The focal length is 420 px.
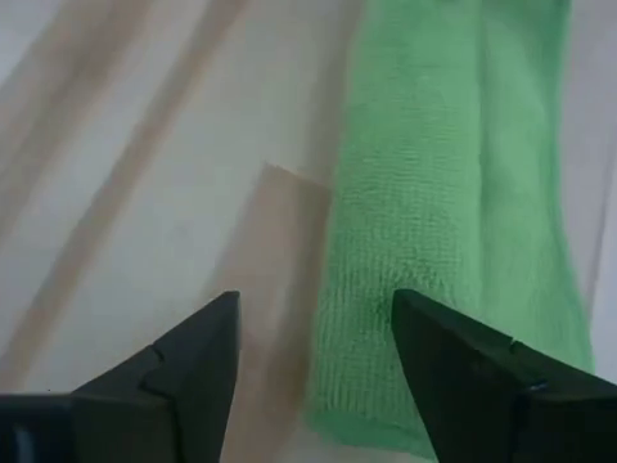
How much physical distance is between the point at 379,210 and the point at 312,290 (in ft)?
0.112

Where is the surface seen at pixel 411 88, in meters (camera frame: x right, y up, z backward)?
(0.033, 0.046, -0.136)

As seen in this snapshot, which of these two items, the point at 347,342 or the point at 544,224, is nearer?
the point at 347,342

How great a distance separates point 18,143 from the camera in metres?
0.123

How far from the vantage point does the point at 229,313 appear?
0.288 feet

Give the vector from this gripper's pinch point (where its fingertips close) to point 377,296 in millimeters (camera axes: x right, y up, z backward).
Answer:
(16, 1, -7)

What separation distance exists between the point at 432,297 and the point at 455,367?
42 mm

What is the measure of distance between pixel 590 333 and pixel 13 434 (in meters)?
0.179

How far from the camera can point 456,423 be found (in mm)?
75

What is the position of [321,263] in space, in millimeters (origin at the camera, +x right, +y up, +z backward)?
(4, -10, -139)

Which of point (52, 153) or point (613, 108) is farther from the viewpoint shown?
point (613, 108)

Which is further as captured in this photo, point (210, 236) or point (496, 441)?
point (210, 236)

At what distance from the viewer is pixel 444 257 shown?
0.119m

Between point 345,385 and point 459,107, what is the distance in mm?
93

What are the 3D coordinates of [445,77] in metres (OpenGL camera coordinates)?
(0.044, 0.050, -0.139)

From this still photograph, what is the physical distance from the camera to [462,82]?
14.2cm

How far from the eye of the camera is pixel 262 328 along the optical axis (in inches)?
5.04

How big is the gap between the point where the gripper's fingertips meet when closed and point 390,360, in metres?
0.025

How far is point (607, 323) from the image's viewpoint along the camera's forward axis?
0.529ft

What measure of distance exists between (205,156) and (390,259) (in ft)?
0.226

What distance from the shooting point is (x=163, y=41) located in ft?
0.477

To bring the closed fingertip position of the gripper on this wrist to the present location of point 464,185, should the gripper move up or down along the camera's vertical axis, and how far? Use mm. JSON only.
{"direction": "up", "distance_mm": 33}

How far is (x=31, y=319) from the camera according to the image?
11.1cm

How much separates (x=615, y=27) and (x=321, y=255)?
18.9cm

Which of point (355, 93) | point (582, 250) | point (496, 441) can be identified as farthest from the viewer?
point (582, 250)

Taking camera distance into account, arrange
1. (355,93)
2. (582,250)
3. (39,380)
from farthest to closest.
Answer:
(582,250) → (355,93) → (39,380)

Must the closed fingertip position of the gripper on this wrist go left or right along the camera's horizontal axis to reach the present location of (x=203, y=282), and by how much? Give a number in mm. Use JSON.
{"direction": "left", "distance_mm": 35}
